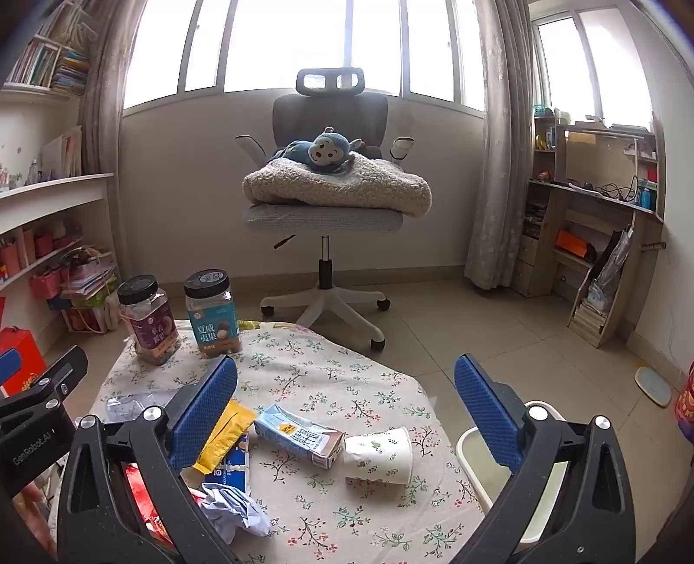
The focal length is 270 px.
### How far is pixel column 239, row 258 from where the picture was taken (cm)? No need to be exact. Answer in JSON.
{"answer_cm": 131}

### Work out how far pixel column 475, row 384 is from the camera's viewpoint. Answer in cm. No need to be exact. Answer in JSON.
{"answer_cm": 9}

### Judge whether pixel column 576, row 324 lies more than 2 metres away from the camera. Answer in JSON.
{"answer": false}

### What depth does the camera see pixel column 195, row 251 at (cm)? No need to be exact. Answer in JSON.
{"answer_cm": 123}

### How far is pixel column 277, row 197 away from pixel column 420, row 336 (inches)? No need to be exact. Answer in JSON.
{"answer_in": 30}

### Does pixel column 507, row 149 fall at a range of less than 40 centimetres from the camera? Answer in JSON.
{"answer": false}

